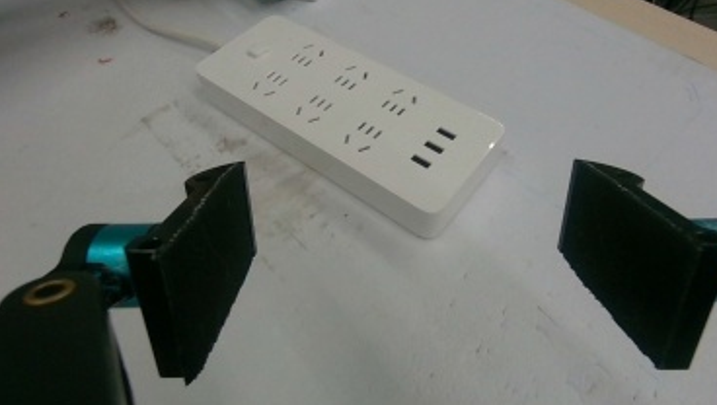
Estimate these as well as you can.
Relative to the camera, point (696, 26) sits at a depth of 36.6 cm.
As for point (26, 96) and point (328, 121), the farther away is point (26, 96).
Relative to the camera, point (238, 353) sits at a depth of 22.4 cm.
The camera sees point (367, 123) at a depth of 27.2 cm.
